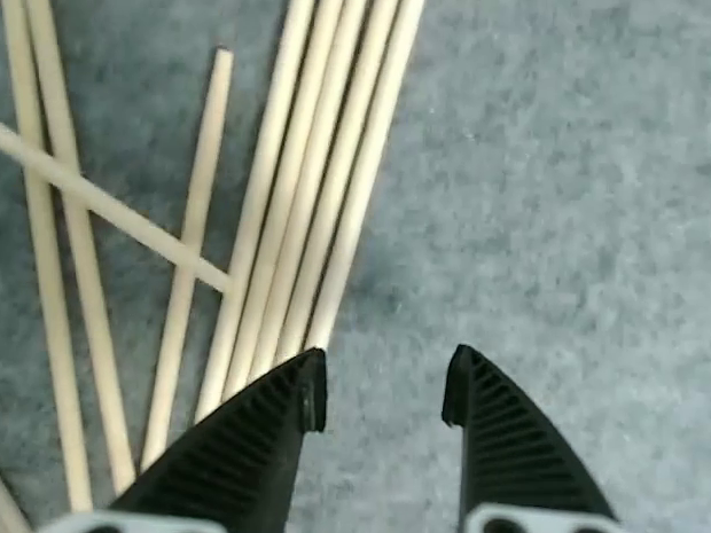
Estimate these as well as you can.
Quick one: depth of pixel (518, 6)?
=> That's 14.1 cm.
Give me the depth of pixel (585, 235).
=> About 14.6 cm.
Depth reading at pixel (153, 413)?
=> It's roughly 15.3 cm from the lens.
